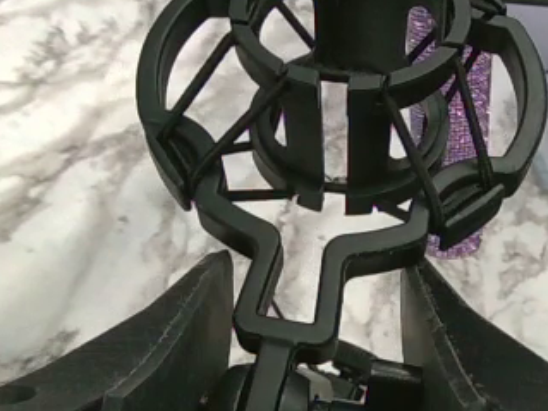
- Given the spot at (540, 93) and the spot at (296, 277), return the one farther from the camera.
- the spot at (296, 277)
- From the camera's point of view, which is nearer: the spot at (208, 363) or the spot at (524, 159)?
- the spot at (208, 363)
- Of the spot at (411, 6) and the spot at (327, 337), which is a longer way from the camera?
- the spot at (411, 6)
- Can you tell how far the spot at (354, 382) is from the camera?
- 118 mm
